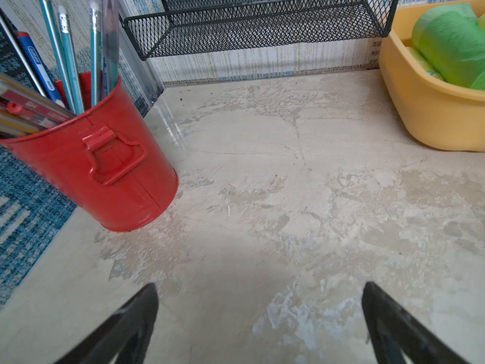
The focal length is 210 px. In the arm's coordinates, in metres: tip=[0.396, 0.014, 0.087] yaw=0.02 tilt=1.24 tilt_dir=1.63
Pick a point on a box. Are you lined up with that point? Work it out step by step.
Box: at (475, 121)
Going straight down, the gripper lands at: (272, 323)
Gap right in the image ≈ 0.180 m
Gap up in the image ≈ 0.118 m
Image right, in the arm's axes = (cos(yaw), sin(yaw)) = (cos(0.02), sin(0.02)) = (1.000, 0.020)
Image up, in the arm's axes = (-sin(yaw), cos(yaw)) = (-0.020, 1.000)
Move = gap right * image right + gap up * image up = 0.180 * (1.000, 0.020) + 0.118 * (-0.020, 1.000) = (0.178, 0.122) m
Target = tip + move = (0.396, 0.014) + (0.178, 0.122) = (0.574, 0.136) m
Distance to move = sqrt(0.178^2 + 0.122^2) = 0.216 m
Lined up (within 0.02 m)? 0.216 >= 0.02, so no
